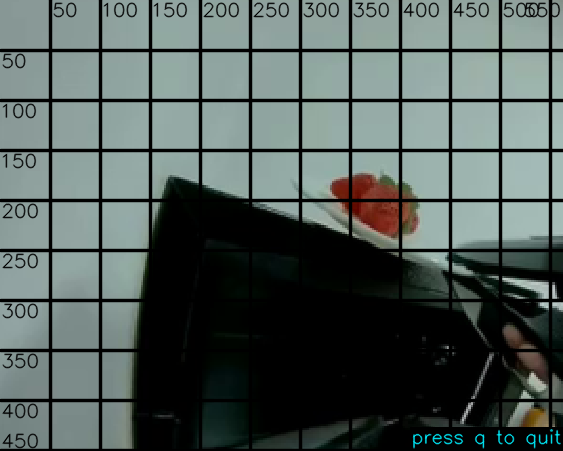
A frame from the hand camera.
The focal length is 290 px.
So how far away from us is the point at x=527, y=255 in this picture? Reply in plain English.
Somewhere near 5 inches.
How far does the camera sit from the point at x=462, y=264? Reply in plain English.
Roughly 6 inches from the viewpoint.
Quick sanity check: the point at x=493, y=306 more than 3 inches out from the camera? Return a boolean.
True
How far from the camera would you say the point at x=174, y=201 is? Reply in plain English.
The camera is 5 inches from the point at x=174, y=201.
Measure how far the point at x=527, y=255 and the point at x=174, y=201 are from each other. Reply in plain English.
About 7 inches, straight-line.
